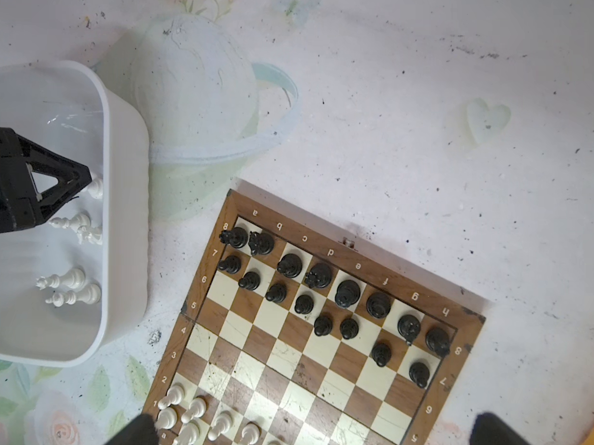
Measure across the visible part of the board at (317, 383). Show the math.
Actual span ≈ 23.9 cm
Edges: (178, 318), (428, 435)
Span in the image = sqrt((428 - 178)^2 + (435 - 318)^2) = 276 px
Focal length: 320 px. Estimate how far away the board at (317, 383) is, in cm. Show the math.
Distance from the camera = focal length * actual span / span in the image = 320 * 23.9 / 276 = 27.7 cm
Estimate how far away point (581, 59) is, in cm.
24.7
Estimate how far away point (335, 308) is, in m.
0.28
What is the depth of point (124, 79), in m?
0.34
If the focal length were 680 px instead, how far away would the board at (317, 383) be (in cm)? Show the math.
Distance from the camera = focal length * actual span / span in the image = 680 * 23.9 / 276 = 58.9 cm
